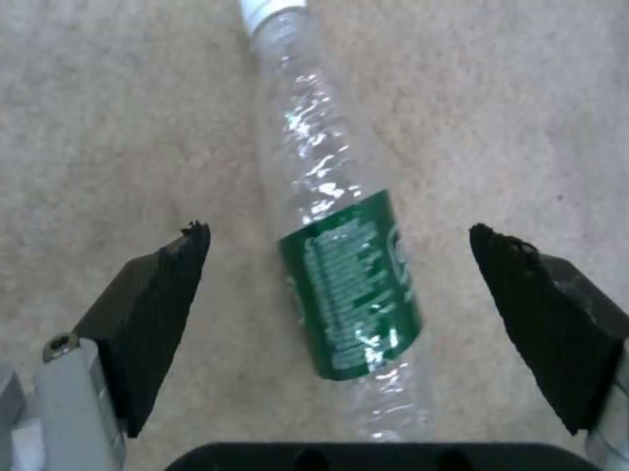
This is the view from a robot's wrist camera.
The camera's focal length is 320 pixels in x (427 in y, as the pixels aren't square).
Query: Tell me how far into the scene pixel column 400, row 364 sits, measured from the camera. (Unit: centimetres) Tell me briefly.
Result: Close to 12.5 centimeters.
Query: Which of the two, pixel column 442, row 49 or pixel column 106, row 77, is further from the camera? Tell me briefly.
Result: Pixel column 442, row 49, by depth.
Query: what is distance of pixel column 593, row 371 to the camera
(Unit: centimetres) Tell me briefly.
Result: Estimated at 7.4 centimeters.
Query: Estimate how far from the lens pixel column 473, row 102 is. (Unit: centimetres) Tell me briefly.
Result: Looks like 21.7 centimeters.
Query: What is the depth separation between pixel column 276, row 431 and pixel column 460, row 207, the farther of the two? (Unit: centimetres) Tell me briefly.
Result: It's 4.7 centimeters farther away.
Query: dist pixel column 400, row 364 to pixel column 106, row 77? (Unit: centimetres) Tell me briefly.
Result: Around 15.8 centimeters.
